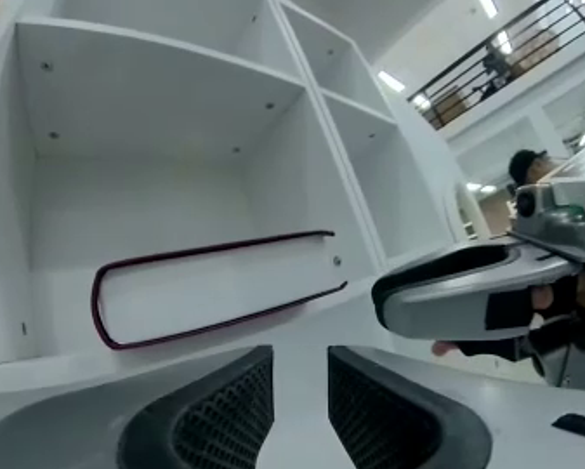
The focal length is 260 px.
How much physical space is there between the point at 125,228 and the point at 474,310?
0.45m

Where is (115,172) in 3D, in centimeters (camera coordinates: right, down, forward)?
(-30.2, -10.2, 39.5)

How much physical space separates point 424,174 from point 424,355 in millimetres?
437

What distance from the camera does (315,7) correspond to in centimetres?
334.1

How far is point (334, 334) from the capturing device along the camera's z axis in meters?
0.57

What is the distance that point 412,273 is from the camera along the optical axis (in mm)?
178

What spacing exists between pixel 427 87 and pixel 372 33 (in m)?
1.22

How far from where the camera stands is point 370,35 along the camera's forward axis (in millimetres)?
3391

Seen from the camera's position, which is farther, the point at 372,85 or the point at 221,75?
the point at 372,85

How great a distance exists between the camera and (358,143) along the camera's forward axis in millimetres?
605

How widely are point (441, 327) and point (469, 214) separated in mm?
1852

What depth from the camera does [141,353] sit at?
14.9cm

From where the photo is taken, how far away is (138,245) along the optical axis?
15.16 inches

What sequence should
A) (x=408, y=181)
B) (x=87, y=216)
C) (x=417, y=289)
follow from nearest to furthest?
(x=417, y=289) → (x=87, y=216) → (x=408, y=181)

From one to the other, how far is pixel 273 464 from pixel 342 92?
2.837 feet

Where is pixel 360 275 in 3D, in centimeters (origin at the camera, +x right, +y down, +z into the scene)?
(8.9, 5.4, 34.0)

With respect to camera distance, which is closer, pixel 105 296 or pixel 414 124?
pixel 105 296

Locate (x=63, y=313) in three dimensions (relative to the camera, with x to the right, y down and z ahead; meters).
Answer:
(-0.315, 0.113, 0.293)

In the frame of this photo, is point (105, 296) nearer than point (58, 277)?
Yes

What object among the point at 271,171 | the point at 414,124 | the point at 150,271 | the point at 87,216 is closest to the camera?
the point at 150,271

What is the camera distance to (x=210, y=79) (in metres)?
0.32

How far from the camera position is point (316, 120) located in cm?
37.4

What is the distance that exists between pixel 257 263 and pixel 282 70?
1.331 ft
